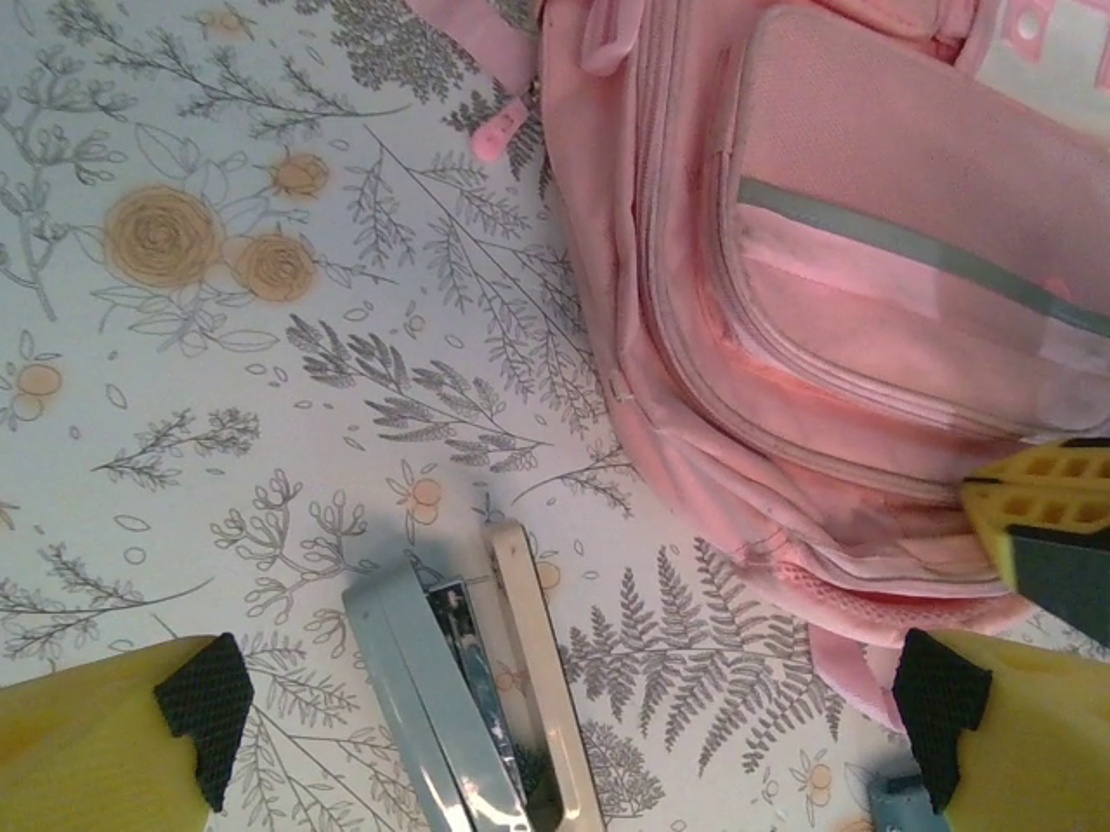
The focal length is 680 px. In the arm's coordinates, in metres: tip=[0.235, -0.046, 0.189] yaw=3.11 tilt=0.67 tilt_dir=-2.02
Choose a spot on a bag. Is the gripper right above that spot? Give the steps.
Bag: at (833, 347)
Where the gripper would land: (439, 581)
Offset right in the picture ~ 0.136 m
Offset up in the picture ~ 0.081 m
Picture right, in the arm's axes = (cos(yaw), sin(yaw)) = (cos(3.11), sin(3.11)) = (-1.000, 0.032)
Picture up, in the arm's axes = (-sin(yaw), cos(yaw)) = (-0.032, -1.000)
Move = offset right * picture right + offset up * picture up = 0.136 * (-1.000, 0.032) + 0.081 * (-0.032, -1.000) = (-0.139, -0.077) m
New position = tip + move = (0.235, -0.046) + (-0.139, -0.077) = (0.096, -0.123) m
Length of the move = sqrt((-0.139)**2 + (-0.077)**2) = 0.159 m
Lined up (within 0.02 m)? 0.159 >= 0.02, so no
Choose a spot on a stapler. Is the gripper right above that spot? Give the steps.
Stapler: at (469, 694)
Where the gripper would land: (439, 581)
Offset right in the picture ~ 0.009 m
Offset up in the picture ~ -0.037 m
Picture right, in the arm's axes = (cos(yaw), sin(yaw)) = (cos(3.11), sin(3.11)) = (-1.000, 0.032)
Picture up, in the arm's axes = (-sin(yaw), cos(yaw)) = (-0.032, -1.000)
Move = offset right * picture right + offset up * picture up = 0.009 * (-1.000, 0.032) + (-0.037) * (-0.032, -1.000) = (-0.008, 0.037) m
New position = tip + move = (0.235, -0.046) + (-0.008, 0.037) = (0.227, -0.009) m
Length of the move = sqrt((-0.008)**2 + 0.037**2) = 0.038 m
Lined up (within 0.02 m)? 0.038 >= 0.02, so no
